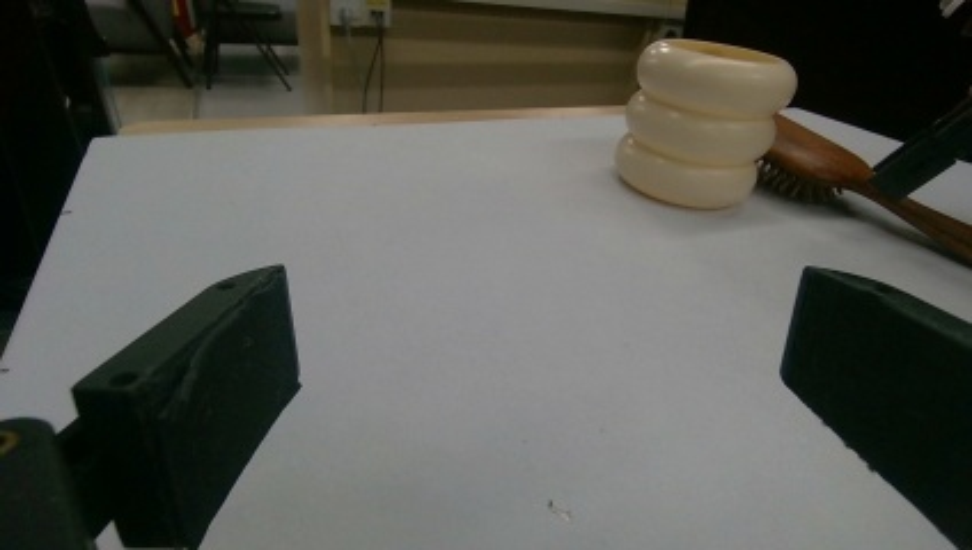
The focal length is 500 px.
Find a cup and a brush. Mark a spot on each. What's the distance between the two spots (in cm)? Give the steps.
Cup: at (704, 122), depth ≈ 32.2 cm
Brush: at (821, 166), depth ≈ 36.5 cm
Offset in the image plane ≈ 10.8 cm
Depth offset = 36.5 − 32.2 = 4.3 cm
Total distance = √(offset in the image plane² + depth offset²) = √(10.8² + 4.3²) = 11.6 cm
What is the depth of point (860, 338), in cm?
8.0
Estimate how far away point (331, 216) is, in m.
0.294
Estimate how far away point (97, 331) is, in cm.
19.5
